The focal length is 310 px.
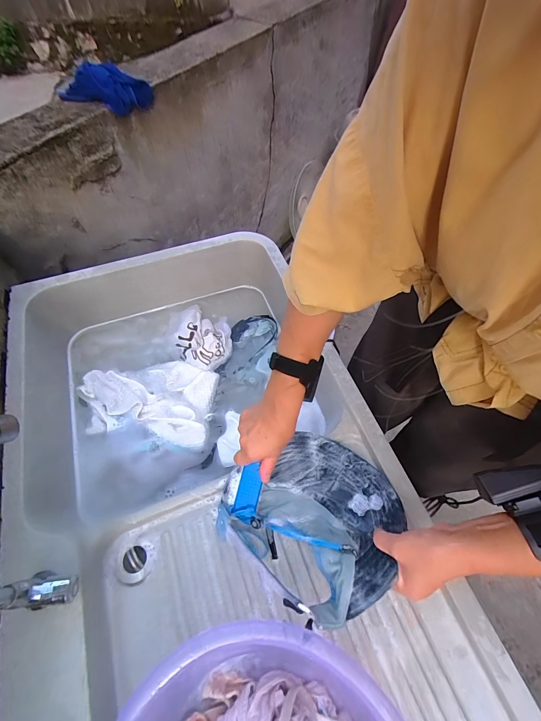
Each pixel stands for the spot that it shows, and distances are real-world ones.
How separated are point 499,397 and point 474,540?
16.1cm

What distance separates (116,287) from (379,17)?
1.965 metres

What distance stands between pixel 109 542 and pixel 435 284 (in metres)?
0.601

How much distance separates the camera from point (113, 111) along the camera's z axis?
2.506ft

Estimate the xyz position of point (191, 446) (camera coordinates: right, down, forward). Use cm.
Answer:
(-15.6, 17.0, 62.1)

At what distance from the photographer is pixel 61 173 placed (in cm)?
71.2

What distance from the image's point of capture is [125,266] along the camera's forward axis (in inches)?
27.62

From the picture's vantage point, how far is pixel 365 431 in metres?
0.500

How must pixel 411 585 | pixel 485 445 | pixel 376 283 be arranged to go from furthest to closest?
pixel 485 445 > pixel 411 585 > pixel 376 283

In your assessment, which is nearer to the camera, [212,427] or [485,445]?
[485,445]

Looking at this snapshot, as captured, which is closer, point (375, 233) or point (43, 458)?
point (375, 233)

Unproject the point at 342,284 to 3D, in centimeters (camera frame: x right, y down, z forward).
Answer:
(7.4, -7.8, 32.3)

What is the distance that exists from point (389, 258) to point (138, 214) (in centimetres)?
90.9

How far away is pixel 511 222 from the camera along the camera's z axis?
20.4cm

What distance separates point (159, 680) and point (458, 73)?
55.4cm

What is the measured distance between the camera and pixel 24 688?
1.155 feet

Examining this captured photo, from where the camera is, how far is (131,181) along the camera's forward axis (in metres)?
0.888

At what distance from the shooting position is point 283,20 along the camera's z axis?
3.940 feet

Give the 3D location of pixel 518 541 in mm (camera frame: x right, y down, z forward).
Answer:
(237, 173, 299)

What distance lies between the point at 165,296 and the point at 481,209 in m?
0.721

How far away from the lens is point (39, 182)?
0.680 metres

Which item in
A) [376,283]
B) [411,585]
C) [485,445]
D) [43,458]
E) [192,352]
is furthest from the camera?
[192,352]

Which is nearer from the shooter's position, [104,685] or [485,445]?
[104,685]
